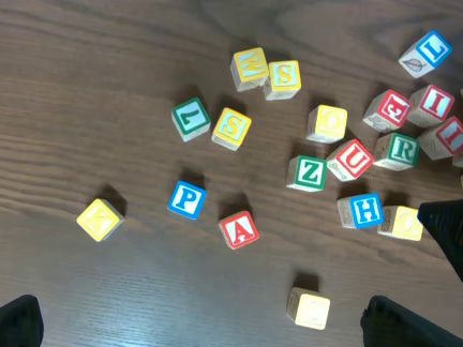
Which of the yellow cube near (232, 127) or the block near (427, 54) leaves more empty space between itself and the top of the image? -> The yellow cube.
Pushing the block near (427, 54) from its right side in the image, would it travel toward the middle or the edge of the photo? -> The middle.
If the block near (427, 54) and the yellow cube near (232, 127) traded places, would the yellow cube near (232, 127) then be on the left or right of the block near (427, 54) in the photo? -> Right.
